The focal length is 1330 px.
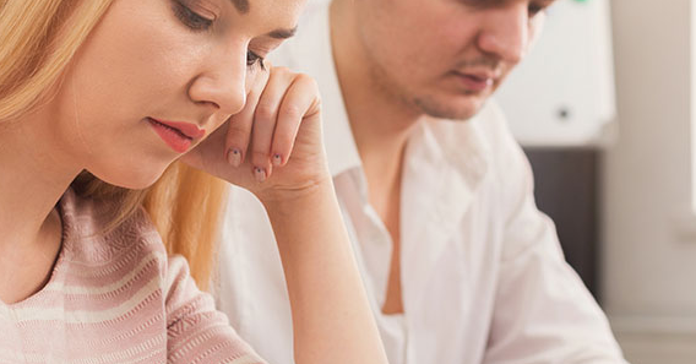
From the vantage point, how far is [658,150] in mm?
2977

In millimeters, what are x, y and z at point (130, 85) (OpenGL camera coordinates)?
(-147, 65, -899)

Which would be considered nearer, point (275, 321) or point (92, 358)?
point (92, 358)

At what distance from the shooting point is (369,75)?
5.79 feet

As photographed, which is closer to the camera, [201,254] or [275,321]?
[201,254]

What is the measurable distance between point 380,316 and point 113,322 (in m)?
0.69

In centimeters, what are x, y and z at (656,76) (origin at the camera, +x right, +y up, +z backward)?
(69, 24, -298)

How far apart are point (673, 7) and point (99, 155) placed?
7.31ft

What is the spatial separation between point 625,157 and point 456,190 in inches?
53.0

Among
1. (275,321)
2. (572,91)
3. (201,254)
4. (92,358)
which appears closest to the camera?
(92,358)

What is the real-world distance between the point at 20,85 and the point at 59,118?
37mm

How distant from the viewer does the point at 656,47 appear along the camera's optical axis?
9.77 feet

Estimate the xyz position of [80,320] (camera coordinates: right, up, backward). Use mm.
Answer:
(-197, -102, -973)

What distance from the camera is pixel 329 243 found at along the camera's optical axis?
1099 millimetres

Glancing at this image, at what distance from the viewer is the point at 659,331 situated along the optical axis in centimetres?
288

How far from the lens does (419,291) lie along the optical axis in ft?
5.63

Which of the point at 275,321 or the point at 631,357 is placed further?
the point at 631,357

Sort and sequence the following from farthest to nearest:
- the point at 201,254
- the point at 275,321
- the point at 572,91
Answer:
the point at 572,91 → the point at 275,321 → the point at 201,254

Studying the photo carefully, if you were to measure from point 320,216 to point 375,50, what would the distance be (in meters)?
0.68

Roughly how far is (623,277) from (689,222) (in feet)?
0.75

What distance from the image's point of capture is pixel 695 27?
2.90m

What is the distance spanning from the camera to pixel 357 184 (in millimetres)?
1701

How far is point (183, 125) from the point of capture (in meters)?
0.93
